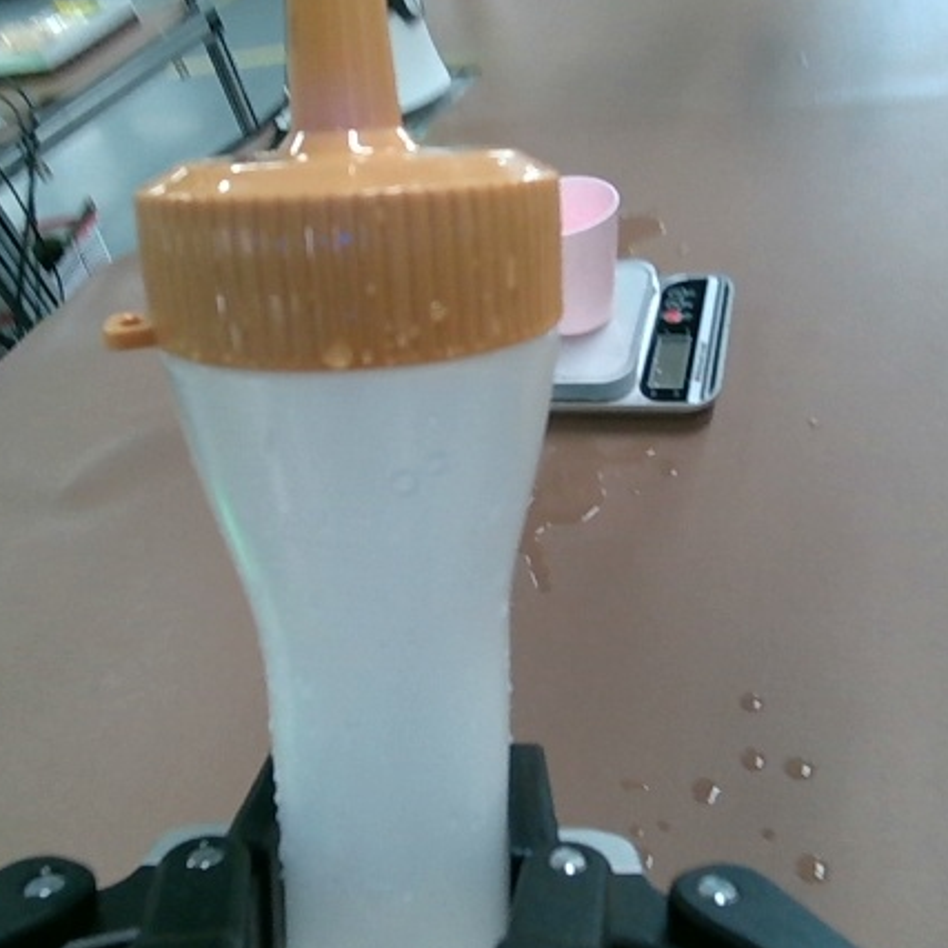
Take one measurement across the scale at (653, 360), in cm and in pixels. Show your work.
True span: about 10.0 cm
Edges: (577, 335), (728, 339)
Apparent span = sqrt((728 - 577)^2 + (339 - 335)^2) = 151 px
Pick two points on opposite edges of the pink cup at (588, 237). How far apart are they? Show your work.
True span: about 9.8 cm
Edges: (587, 332), (589, 179)
Apparent span = sqrt((589 - 587)^2 + (332 - 179)^2) = 153 px
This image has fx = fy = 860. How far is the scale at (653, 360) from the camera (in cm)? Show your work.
Depth = focal length * true span / apparent span = 860 * 10.0 / 151 = 57.0 cm
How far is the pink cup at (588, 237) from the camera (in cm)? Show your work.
Depth = focal length * true span / apparent span = 860 * 9.8 / 153 = 55.1 cm
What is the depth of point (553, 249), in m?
0.098
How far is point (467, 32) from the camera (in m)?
1.236
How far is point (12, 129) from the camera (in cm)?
148.9
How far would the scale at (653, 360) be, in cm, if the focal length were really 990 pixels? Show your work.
Depth = focal length * true span / apparent span = 990 * 10.0 / 151 = 65.6 cm
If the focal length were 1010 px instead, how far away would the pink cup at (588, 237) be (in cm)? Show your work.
Depth = focal length * true span / apparent span = 1010 * 9.8 / 153 = 64.7 cm
